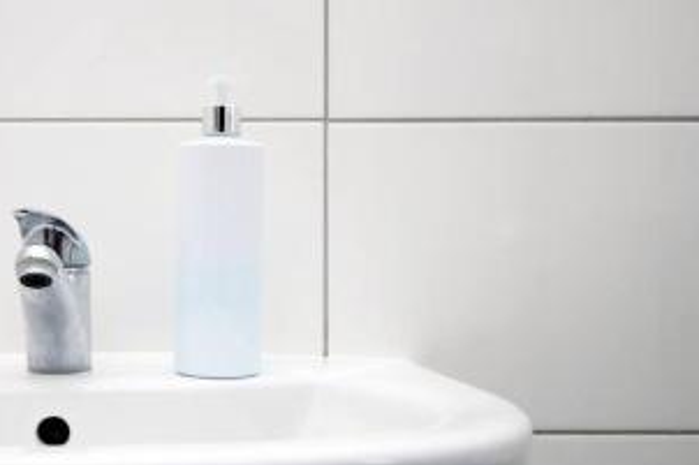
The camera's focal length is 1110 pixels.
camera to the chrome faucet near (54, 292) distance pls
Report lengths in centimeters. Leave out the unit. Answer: 80.8
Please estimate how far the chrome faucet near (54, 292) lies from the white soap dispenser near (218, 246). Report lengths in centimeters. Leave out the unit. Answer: 12.4
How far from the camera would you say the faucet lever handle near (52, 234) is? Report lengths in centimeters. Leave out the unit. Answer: 80.2
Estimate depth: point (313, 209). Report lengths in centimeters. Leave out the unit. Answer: 91.5
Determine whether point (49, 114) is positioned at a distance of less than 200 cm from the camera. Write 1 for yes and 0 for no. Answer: 1
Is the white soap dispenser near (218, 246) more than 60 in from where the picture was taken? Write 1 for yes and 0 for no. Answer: 0
